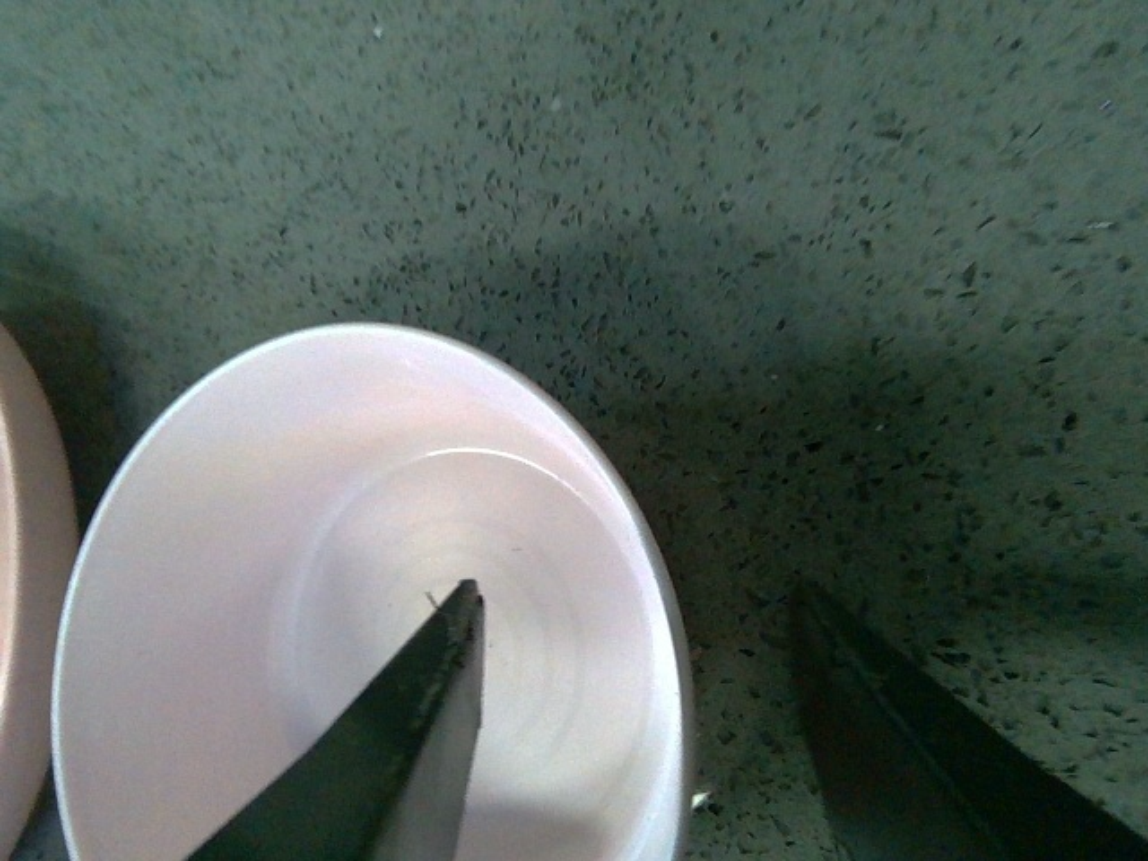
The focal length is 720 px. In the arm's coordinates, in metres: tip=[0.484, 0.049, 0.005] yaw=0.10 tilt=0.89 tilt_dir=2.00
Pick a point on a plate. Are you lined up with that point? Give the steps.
Plate: at (38, 510)
Where the gripper would land, going straight down: (686, 615)
Gap right in the picture ≈ -0.158 m
Gap up in the picture ≈ 0.025 m
Picture right, in the arm's axes = (cos(yaw), sin(yaw)) = (cos(0.10), sin(0.10)) = (0.995, 0.100)
Picture up, in the arm's axes = (-sin(yaw), cos(yaw)) = (-0.100, 0.995)
Move = gap right × picture right + gap up × picture up = -0.158 × (0.995, 0.100) + 0.025 × (-0.100, 0.995) = (-0.160, 0.009) m
Target = tip + move = (0.484, 0.049) + (-0.160, 0.009) = (0.324, 0.058) m
Distance to move = √((-0.160)² + 0.009²) = 0.160 m
Lined up (within 0.02 m)? 0.160 ≥ 0.02, so no
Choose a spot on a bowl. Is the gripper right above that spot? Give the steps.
Bowl: at (361, 467)
Where the gripper would land, going straight down: (686, 615)
Gap right in the picture ≈ -0.066 m
Gap up in the picture ≈ 0.030 m
Picture right, in the arm's axes = (cos(yaw), sin(yaw)) = (cos(0.10), sin(0.10)) = (0.995, 0.100)
Picture up, in the arm's axes = (-sin(yaw), cos(yaw)) = (-0.100, 0.995)
Move = gap right × picture right + gap up × picture up = -0.066 × (0.995, 0.100) + 0.030 × (-0.100, 0.995) = (-0.069, 0.023) m
Target = tip + move = (0.484, 0.049) + (-0.069, 0.023) = (0.415, 0.072) m
Distance to move = √((-0.069)² + 0.023²) = 0.073 m
Lined up (within 0.02 m)? 0.073 ≥ 0.02, so no
